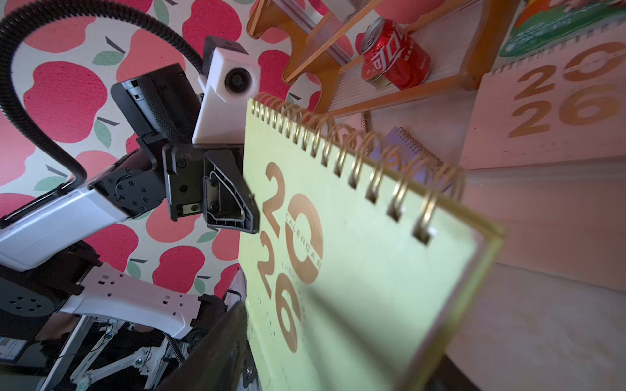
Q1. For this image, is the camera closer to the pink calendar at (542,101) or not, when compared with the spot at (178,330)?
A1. yes

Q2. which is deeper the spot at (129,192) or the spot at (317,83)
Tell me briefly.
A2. The spot at (317,83) sits farther back.

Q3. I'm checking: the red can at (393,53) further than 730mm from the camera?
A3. no

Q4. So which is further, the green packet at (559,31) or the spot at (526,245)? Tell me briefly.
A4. The green packet at (559,31) is further away.

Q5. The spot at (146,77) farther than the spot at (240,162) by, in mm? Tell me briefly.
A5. It's 29mm deeper.

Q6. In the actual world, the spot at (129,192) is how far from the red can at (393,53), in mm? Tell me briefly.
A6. My estimate is 400mm.

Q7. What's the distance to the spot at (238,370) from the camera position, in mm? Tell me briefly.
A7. Estimated at 89mm.

